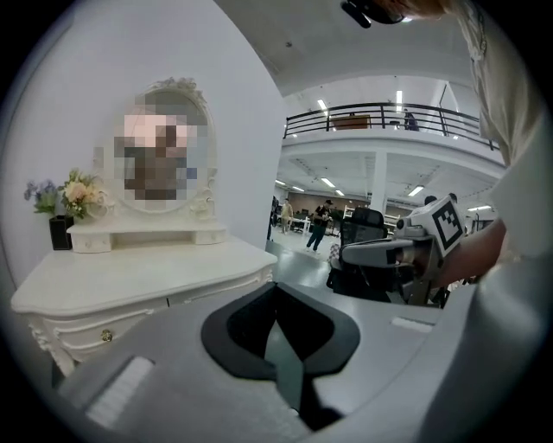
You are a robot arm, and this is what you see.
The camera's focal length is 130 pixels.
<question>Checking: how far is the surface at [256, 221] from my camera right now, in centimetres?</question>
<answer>about 112.0 centimetres</answer>
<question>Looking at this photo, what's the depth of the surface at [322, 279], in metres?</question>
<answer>about 2.044 metres</answer>
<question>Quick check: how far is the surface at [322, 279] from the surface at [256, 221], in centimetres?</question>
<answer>about 168.0 centimetres</answer>
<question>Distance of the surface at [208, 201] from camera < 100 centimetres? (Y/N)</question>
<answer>Y</answer>
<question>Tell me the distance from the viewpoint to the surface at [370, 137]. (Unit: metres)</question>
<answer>about 2.134 metres</answer>
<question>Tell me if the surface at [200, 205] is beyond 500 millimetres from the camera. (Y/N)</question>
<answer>Y</answer>
